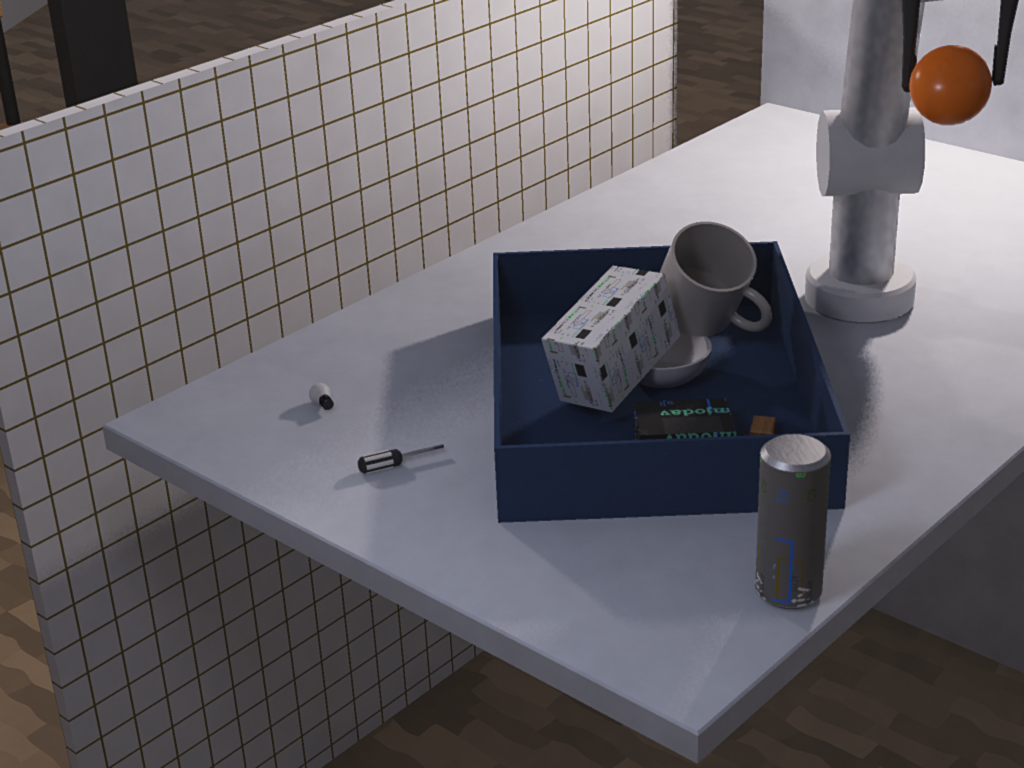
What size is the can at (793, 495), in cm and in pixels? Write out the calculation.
True size ≈ 14.0 cm
Opposite edges: (788, 608), (796, 434)
Size in the image = √((796 - 788)² + (608 - 434)²) = 174 px
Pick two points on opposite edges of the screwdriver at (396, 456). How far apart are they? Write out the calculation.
True size ≈ 8.3 cm
Opposite edges: (358, 466), (443, 446)
Size in the image = √((443 - 358)² + (466 - 446)²) = 87 px
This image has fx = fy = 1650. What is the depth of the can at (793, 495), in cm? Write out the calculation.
Distance = focal length · true size / size in the image = 1650 · 14.0 / 174 = 132.8 cm
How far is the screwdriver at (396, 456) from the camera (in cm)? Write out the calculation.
Distance = focal length · true size / size in the image = 1650 · 8.3 / 87 = 157.4 cm
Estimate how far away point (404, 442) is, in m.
1.551
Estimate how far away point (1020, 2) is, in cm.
202.2
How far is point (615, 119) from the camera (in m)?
2.370
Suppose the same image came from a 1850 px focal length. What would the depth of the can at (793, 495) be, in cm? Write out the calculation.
Distance = focal length · true size / size in the image = 1850 · 14.0 / 174 = 148.9 cm
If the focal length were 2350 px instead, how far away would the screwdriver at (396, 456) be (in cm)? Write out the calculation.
Distance = focal length · true size / size in the image = 2350 · 8.3 / 87 = 224.2 cm
